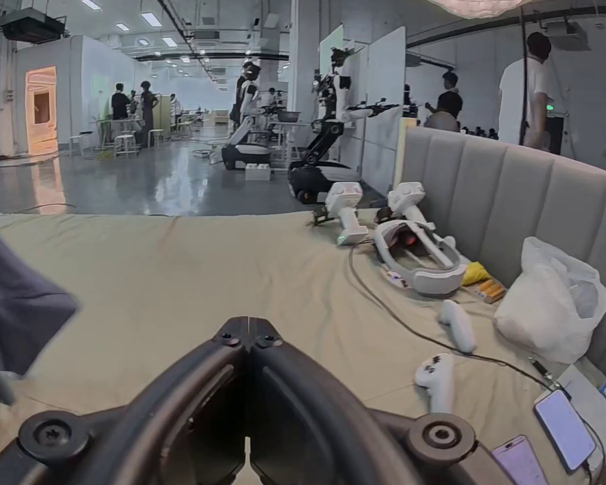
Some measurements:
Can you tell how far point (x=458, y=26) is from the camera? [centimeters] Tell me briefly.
The distance from the camera to point (x=458, y=26) is 520.0 cm.
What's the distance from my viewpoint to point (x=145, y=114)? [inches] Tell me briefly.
Point (x=145, y=114) is at a depth of 197.6 in.
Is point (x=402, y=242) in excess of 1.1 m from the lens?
No.
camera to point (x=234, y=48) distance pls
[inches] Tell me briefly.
From where the picture was taken, point (x=234, y=48) is about 232.7 in away.
